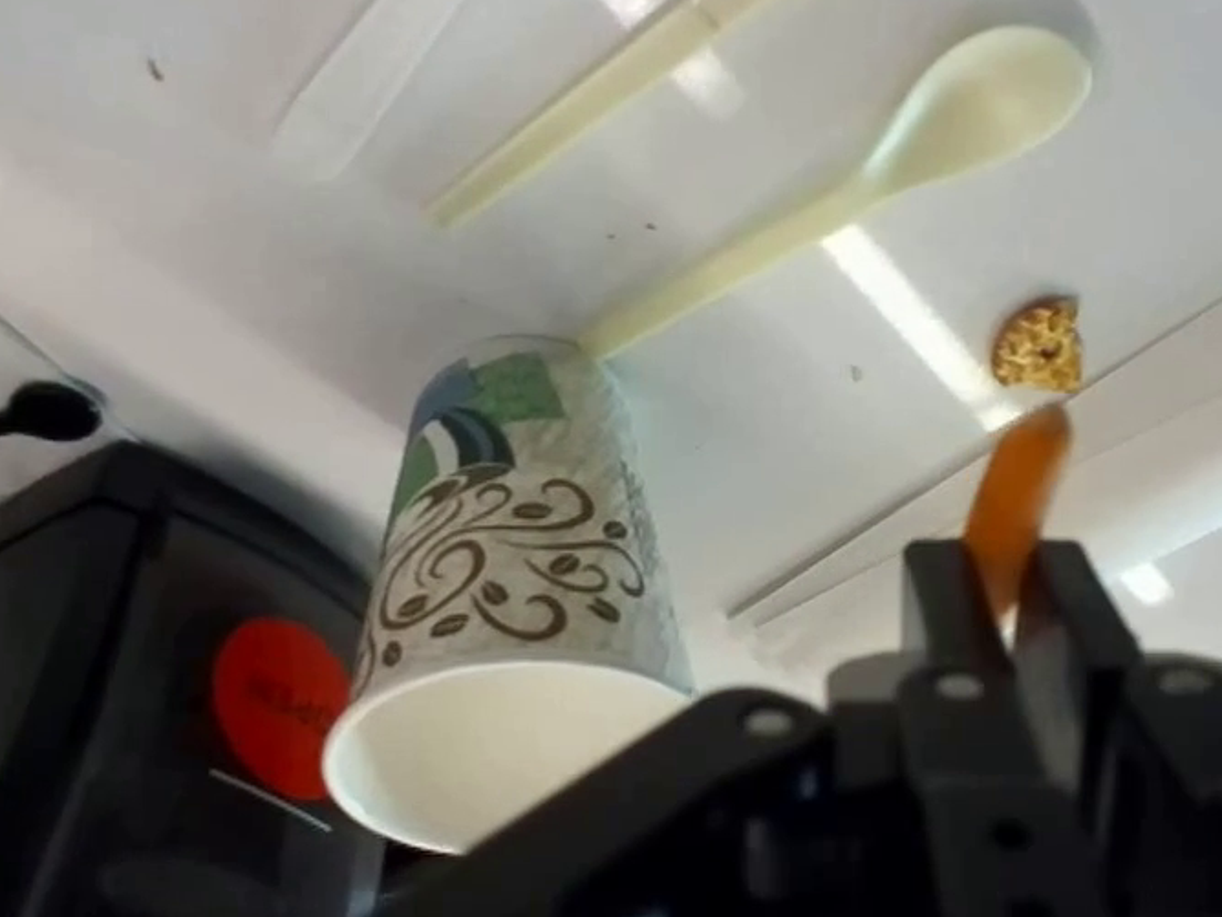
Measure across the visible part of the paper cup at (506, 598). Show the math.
True span ≈ 7.3 cm
Endpoints: (379, 565), (683, 646)
Span in the image = √((683 − 379)² + (646 − 565)²) = 315 px
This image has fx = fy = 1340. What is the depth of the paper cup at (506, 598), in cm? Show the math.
Distance = focal length × true span / span in the image = 1340 × 7.3 / 315 = 31.1 cm
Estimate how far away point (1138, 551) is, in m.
0.44
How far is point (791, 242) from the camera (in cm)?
34.1
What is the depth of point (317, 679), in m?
0.36
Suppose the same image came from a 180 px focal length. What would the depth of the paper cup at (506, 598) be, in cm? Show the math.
Distance = focal length × true span / span in the image = 180 × 7.3 / 315 = 4.2 cm
